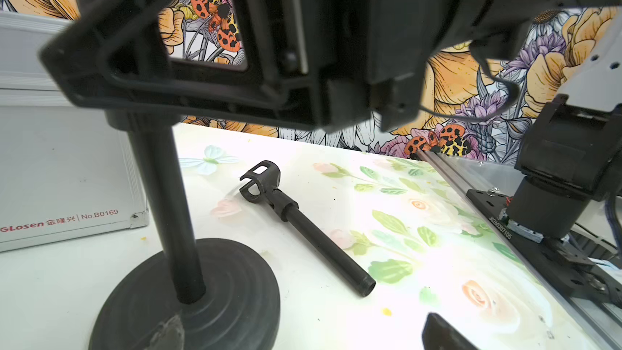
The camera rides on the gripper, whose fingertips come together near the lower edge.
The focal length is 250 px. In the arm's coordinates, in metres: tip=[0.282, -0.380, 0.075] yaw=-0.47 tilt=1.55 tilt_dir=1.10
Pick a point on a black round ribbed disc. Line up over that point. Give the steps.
Black round ribbed disc: pixel (232, 321)
Where the gripper would land: below the picture
Offset right in the picture ~ -0.039 m
Offset up in the picture ~ 0.039 m
Picture right, in the arm's axes = (cos(yaw), sin(yaw)) = (cos(-0.47), sin(-0.47)) = (0.892, -0.453)
Picture up, in the arm's axes = (-sin(yaw), cos(yaw)) = (0.453, 0.892)
Move = offset right * picture right + offset up * picture up = -0.039 * (0.892, -0.453) + 0.039 * (0.453, 0.892) = (-0.017, 0.052) m
Target = tip + move = (0.282, -0.380) + (-0.017, 0.052) = (0.265, -0.328) m
Distance to move = sqrt((-0.017)**2 + 0.052**2) = 0.055 m
Lined up to begin with (within 0.02 m)? 0.055 >= 0.02, so no
